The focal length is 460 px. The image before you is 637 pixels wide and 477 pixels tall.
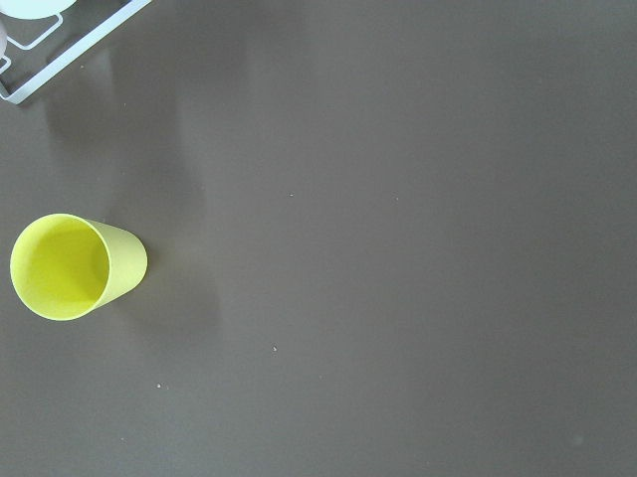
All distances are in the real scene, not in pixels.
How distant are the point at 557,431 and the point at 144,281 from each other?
0.371 metres

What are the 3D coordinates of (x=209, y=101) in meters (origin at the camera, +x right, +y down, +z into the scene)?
(-0.094, -0.121, 0.400)

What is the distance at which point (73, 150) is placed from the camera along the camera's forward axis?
0.409 meters

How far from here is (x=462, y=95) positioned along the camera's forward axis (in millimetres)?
385

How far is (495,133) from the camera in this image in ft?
1.257

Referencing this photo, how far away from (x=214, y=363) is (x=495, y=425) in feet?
0.796

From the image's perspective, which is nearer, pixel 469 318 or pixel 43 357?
pixel 469 318

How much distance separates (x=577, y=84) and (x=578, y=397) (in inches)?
10.12

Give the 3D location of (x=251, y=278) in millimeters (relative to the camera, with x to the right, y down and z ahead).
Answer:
(-58, 32, 398)

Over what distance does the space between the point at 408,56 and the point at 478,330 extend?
0.237 metres

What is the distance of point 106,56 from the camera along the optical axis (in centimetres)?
40.6

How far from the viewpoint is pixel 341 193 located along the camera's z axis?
392 mm

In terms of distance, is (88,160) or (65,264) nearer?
(65,264)

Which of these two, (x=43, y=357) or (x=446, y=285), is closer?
(x=446, y=285)

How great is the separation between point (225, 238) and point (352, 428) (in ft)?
0.640

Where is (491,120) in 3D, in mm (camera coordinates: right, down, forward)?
(143, -100, 383)

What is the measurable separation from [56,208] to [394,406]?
0.342 meters

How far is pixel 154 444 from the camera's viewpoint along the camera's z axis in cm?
40.5

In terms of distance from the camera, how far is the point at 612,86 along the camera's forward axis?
0.376m

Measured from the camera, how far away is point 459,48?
385 mm

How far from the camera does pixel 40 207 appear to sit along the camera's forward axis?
41.1cm
